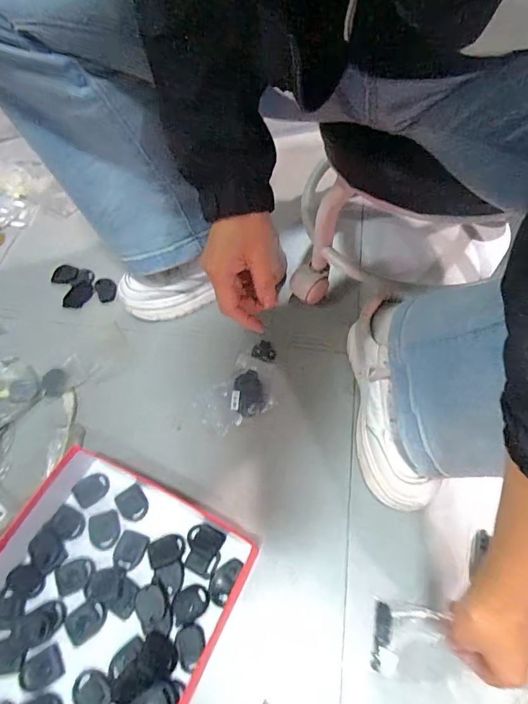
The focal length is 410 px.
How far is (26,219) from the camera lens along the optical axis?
73.2 cm

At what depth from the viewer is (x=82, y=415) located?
534 millimetres

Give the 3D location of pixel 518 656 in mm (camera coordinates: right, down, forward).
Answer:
(189, 226, 305)

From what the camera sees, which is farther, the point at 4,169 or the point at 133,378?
the point at 4,169

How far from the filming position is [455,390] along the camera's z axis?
0.355 metres

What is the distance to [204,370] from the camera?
0.562m

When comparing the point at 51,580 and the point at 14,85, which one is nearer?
the point at 14,85

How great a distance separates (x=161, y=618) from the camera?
40.9 centimetres

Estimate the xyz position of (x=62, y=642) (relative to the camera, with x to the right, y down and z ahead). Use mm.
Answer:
(-199, 287, 406)

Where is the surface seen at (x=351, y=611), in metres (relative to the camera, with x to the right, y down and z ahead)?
(0.089, 0.264, 0.418)

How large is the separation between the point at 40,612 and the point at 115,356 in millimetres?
305

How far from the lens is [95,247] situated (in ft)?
2.246

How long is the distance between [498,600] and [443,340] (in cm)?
19.8

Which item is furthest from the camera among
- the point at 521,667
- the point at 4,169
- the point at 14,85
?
the point at 4,169

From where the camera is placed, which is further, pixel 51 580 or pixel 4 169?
pixel 4 169

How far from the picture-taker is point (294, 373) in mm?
554

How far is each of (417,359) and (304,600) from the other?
273 mm

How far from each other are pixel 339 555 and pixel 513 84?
0.447 metres

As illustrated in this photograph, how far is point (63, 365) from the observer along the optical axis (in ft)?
1.851

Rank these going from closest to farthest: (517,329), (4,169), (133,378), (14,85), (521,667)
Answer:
(517,329) → (521,667) → (14,85) → (133,378) → (4,169)

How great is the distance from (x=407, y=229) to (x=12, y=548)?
69.3 centimetres

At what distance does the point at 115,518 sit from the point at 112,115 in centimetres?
41.9

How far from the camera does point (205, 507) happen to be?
469 mm
